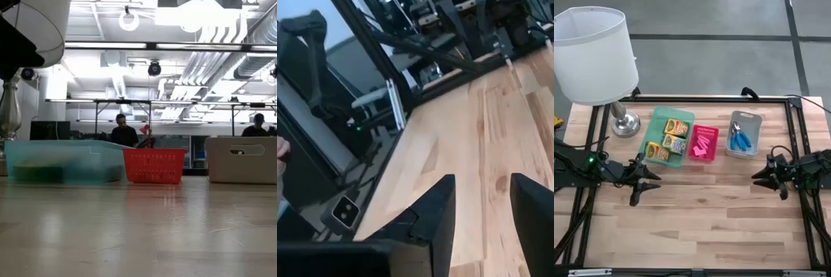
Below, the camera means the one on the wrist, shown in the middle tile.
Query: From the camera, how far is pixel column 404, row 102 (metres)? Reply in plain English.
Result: Relative to the camera, pixel column 404, row 102 sits at a depth of 0.799 metres.
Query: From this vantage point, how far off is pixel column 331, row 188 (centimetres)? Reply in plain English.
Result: Pixel column 331, row 188 appears at a camera distance of 301.3 centimetres.
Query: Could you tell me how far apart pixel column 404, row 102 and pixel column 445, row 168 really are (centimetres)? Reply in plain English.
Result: A string stretched from pixel column 404, row 102 to pixel column 445, row 168 would measure 40.4 centimetres.
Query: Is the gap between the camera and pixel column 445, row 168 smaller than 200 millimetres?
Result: No
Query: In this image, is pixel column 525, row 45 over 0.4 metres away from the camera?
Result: Yes
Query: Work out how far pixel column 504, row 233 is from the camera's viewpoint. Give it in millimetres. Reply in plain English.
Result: From the lens, pixel column 504, row 233 is about 269 millimetres away.
